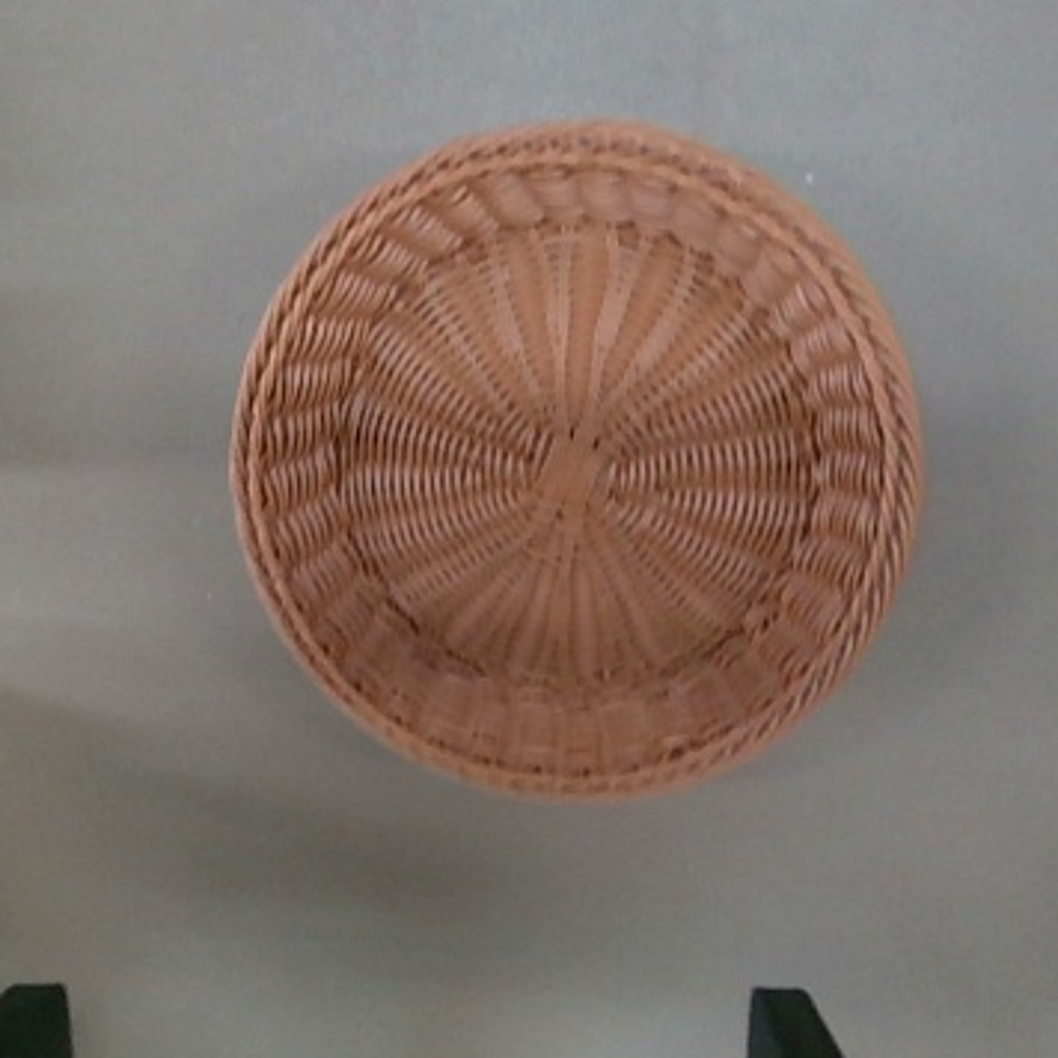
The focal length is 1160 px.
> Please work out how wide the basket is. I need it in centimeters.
about 28.8 cm
